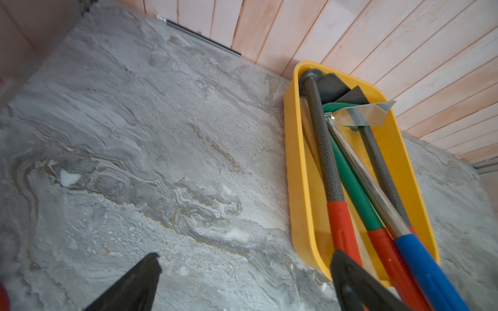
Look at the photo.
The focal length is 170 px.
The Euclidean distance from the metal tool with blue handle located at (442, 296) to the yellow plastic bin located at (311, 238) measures 5.3 inches.
